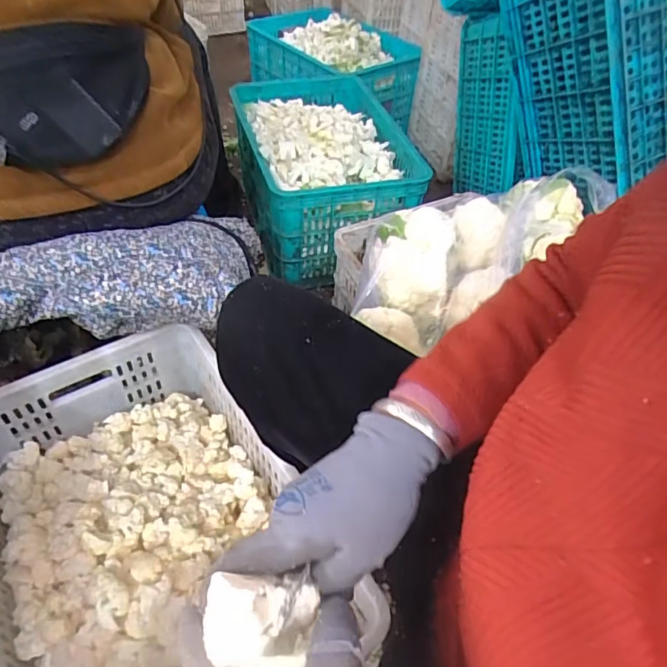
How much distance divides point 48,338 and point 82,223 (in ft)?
1.387

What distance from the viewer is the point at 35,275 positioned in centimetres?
66.3

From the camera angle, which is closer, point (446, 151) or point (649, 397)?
point (649, 397)

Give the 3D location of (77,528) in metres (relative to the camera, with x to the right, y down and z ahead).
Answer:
(-0.308, 0.234, 0.627)

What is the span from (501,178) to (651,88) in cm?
38.8

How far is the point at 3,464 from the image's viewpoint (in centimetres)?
73.9

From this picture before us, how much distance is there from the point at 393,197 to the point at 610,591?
97.4 cm

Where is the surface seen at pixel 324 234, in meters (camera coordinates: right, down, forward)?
(-0.020, -0.214, 1.117)

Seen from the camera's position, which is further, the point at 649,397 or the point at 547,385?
the point at 547,385

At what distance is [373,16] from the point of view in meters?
1.678

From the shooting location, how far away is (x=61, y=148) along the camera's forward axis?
62.5 cm

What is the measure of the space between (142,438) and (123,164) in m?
0.387

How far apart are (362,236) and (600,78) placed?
17.85 inches

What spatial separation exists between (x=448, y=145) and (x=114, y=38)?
3.436 feet

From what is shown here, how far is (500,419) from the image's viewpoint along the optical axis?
240mm

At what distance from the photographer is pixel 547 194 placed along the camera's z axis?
843mm

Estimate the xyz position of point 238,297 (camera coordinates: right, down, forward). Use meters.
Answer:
(-0.094, -0.035, 0.510)

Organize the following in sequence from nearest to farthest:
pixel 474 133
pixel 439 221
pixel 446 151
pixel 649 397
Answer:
pixel 649 397, pixel 439 221, pixel 474 133, pixel 446 151

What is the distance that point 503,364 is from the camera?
0.346 meters

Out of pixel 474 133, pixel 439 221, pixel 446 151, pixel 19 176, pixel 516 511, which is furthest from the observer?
pixel 446 151

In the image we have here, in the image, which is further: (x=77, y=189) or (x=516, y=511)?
(x=77, y=189)

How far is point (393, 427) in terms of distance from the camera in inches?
13.08

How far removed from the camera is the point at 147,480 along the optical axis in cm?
71.8
